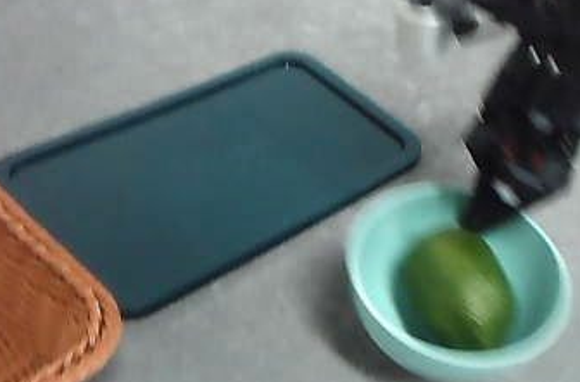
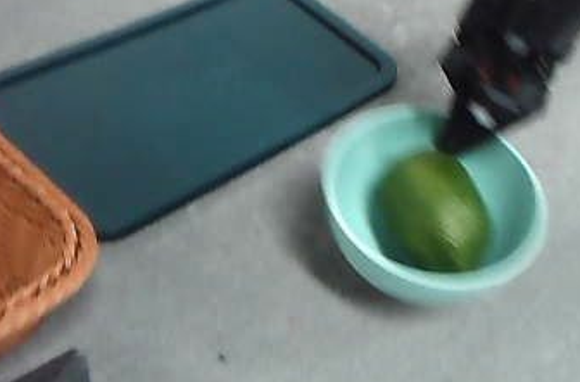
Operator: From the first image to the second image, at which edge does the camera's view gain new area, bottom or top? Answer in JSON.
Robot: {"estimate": "bottom"}
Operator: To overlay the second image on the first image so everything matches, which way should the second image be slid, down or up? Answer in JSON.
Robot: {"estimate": "down"}
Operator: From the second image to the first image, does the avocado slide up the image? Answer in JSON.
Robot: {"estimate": "no"}
